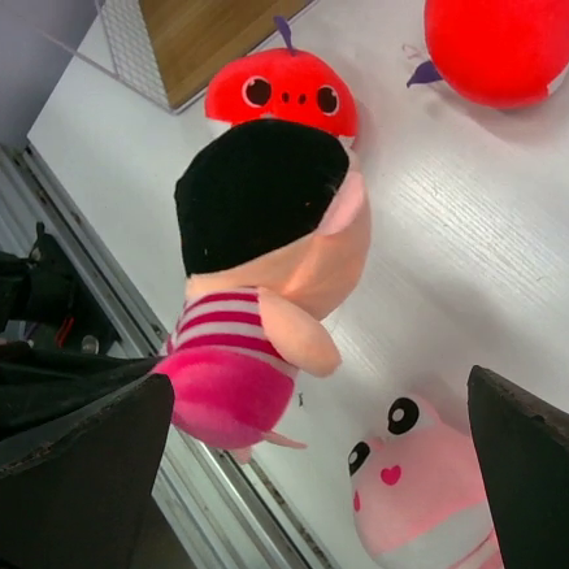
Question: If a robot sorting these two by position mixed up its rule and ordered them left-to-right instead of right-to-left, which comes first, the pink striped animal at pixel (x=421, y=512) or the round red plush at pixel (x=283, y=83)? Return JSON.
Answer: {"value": "the round red plush"}

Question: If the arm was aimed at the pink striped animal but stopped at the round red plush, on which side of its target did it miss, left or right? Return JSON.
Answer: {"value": "left"}

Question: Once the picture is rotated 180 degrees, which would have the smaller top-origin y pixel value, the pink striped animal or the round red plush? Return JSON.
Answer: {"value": "the pink striped animal"}

